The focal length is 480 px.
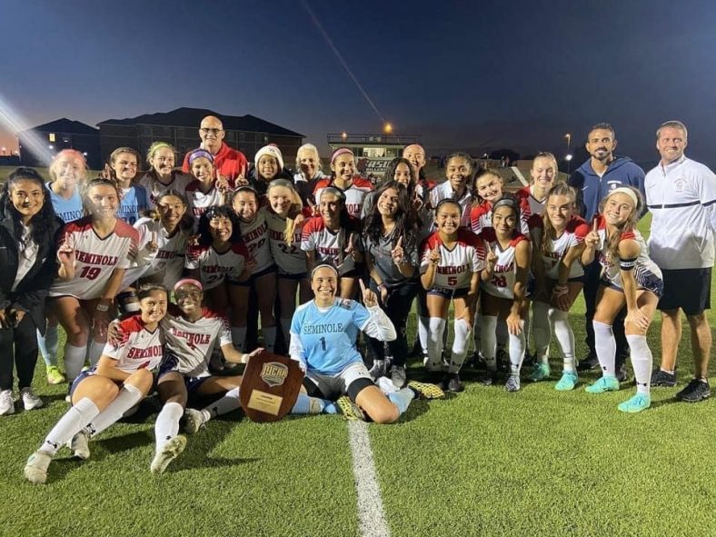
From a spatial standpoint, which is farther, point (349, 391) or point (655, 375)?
point (655, 375)

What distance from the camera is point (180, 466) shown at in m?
2.69

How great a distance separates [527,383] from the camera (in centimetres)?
398

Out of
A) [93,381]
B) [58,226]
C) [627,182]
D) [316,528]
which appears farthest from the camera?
[627,182]

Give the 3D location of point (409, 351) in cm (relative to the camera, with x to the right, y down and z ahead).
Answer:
(53, 85, 489)

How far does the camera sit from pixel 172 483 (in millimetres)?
2527

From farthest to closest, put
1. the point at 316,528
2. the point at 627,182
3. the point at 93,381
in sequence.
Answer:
the point at 627,182
the point at 93,381
the point at 316,528

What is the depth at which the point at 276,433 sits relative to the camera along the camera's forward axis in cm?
308

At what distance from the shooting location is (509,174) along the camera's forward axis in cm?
3550

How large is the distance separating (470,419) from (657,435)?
1181 millimetres

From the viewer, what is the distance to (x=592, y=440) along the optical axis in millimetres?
3020

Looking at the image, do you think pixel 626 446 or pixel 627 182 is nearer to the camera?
pixel 626 446

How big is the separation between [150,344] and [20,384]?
1.14 meters

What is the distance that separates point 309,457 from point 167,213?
7.40ft

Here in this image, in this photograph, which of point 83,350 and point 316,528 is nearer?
point 316,528

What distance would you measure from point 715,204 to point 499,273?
68.8 inches

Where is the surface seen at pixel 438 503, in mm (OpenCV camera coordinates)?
(401, 1175, 2375)

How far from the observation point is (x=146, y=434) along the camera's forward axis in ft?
10.0

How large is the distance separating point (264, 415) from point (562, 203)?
2.73 m

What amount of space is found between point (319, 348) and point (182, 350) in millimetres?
973

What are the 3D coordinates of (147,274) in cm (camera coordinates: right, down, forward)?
(-177, 5, 401)

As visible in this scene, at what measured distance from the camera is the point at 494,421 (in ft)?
10.7

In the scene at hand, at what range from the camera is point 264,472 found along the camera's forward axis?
104 inches
